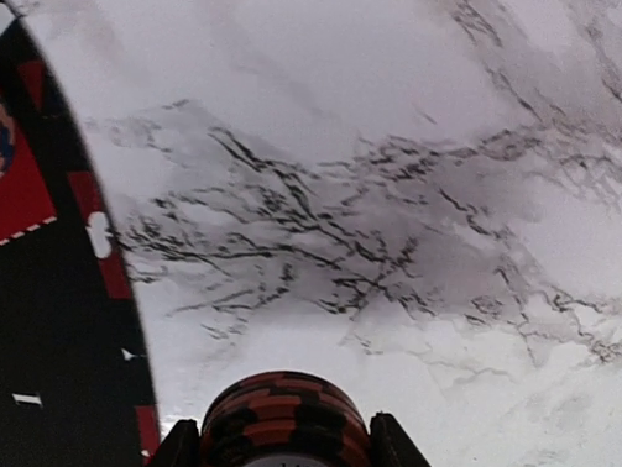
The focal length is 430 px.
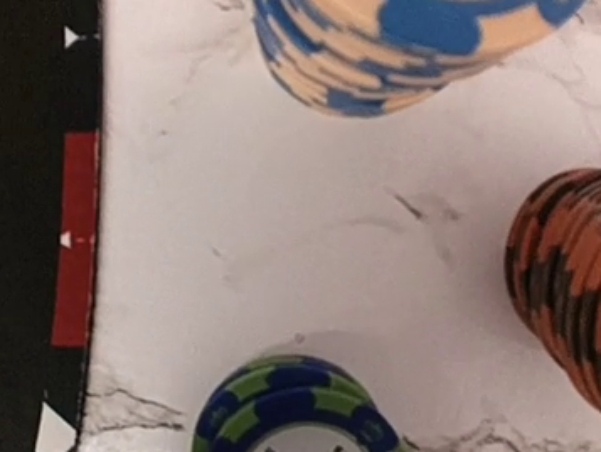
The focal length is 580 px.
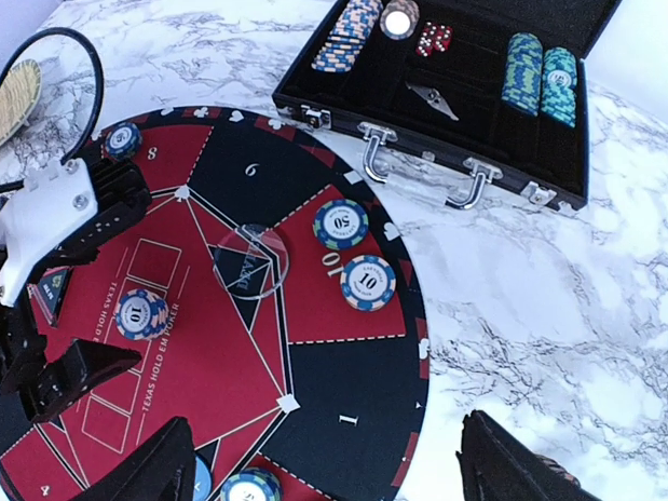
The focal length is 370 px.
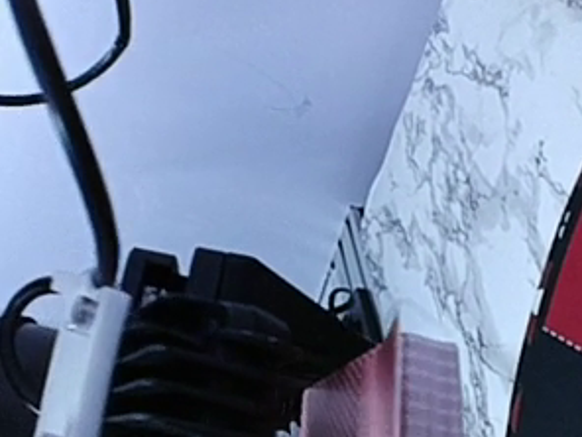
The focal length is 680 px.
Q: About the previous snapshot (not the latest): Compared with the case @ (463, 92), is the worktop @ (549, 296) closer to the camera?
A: yes
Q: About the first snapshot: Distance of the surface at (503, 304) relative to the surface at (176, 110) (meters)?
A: In the real scene, the surface at (176, 110) and the surface at (503, 304) are separated by 0.138 m, point to point.
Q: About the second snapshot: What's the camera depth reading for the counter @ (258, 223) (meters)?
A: The counter @ (258, 223) lies at roughly 0.115 m from the camera.
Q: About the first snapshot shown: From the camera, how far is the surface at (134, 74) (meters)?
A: Along the camera's viewing axis, the surface at (134, 74) is 0.129 m out.
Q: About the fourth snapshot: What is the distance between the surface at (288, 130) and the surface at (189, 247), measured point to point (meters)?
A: The 3D distance between the surface at (288, 130) and the surface at (189, 247) comes to 0.177 m.
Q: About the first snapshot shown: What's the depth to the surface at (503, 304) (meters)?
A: The surface at (503, 304) lies at roughly 0.152 m from the camera.
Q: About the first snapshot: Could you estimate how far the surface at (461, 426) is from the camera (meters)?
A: The distance from the camera to the surface at (461, 426) is 0.155 m.
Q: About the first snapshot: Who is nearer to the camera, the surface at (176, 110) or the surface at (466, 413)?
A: Of the surface at (176, 110) and the surface at (466, 413), the one in front from the camera's view is the surface at (176, 110).
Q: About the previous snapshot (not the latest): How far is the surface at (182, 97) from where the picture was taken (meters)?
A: The surface at (182, 97) sits 0.360 m from the camera.
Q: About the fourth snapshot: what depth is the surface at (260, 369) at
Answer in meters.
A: Looking through the camera, the surface at (260, 369) is about 0.103 m away.
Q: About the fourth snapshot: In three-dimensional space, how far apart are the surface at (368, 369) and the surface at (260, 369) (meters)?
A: The surface at (368, 369) and the surface at (260, 369) sit about 0.077 m from each other.
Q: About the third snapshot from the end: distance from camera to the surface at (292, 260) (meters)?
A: The z-distance from the camera to the surface at (292, 260) is 0.115 m.
